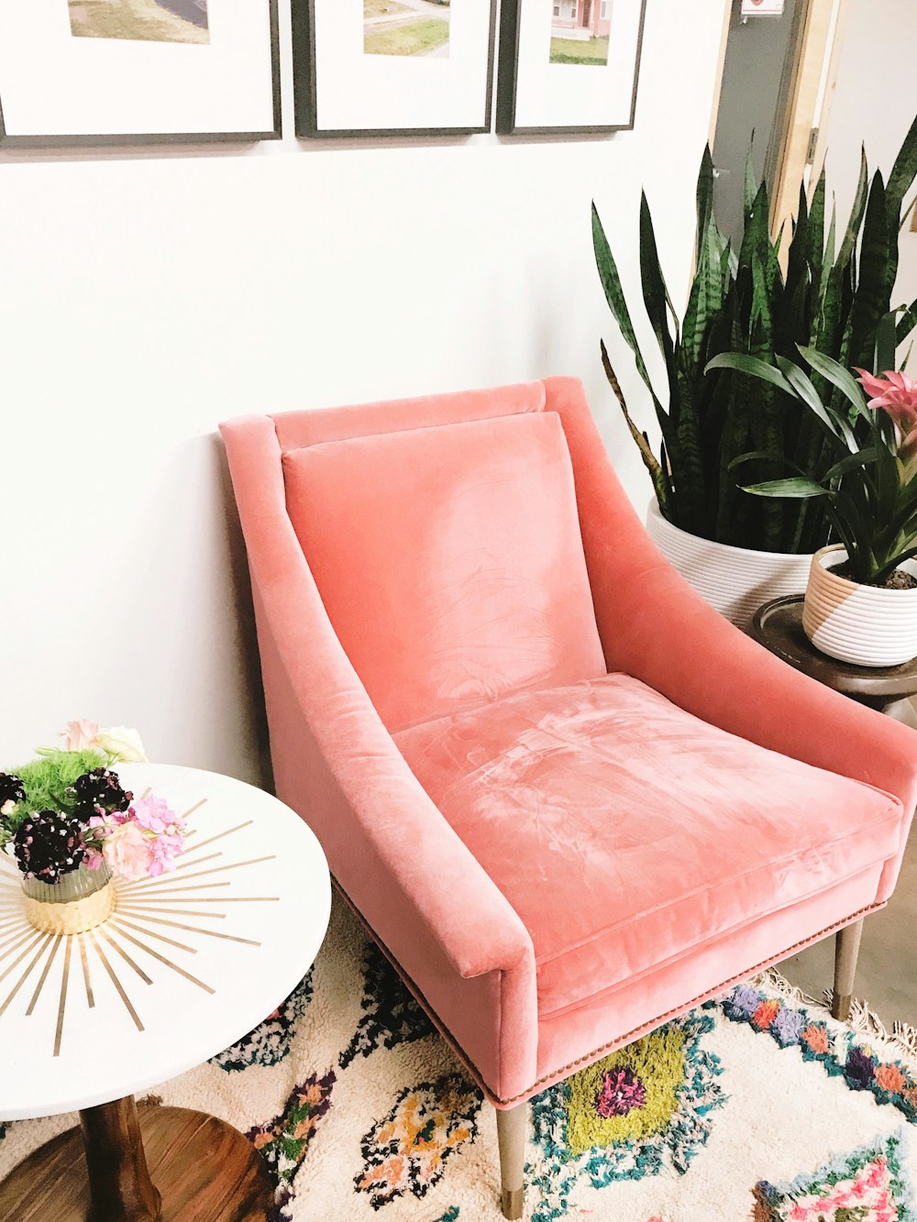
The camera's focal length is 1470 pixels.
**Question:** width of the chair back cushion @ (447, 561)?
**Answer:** Approximately 55 cm.

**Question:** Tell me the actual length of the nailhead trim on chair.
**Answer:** I'd say 64 cm.

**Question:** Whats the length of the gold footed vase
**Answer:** Probably 11 cm.

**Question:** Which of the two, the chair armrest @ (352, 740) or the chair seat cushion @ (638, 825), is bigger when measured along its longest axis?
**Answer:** The chair armrest is the bigger object.

